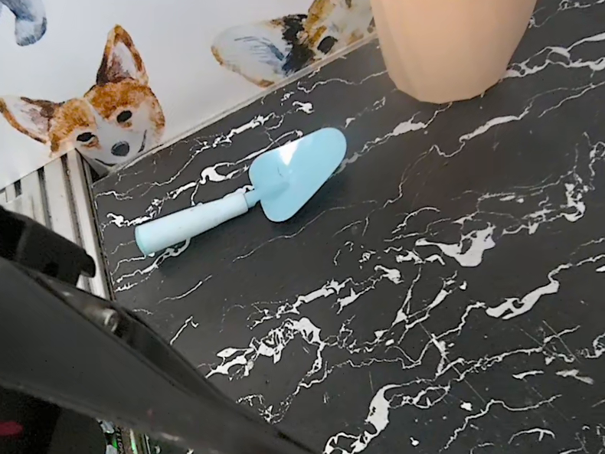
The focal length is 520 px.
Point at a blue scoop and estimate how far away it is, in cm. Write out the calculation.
Position in the image: (290, 168)
Opposite edges: (176, 244), (346, 144)
Size in the image = √((346 − 176)² + (244 − 144)²) = 197 px
True size ≈ 16.7 cm
Depth = focal length × true size ÷ size in the image = 520 × 16.7 ÷ 197 = 44.1 cm
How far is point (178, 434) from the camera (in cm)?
10.3
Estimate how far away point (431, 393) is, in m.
0.360
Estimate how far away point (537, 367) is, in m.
0.346
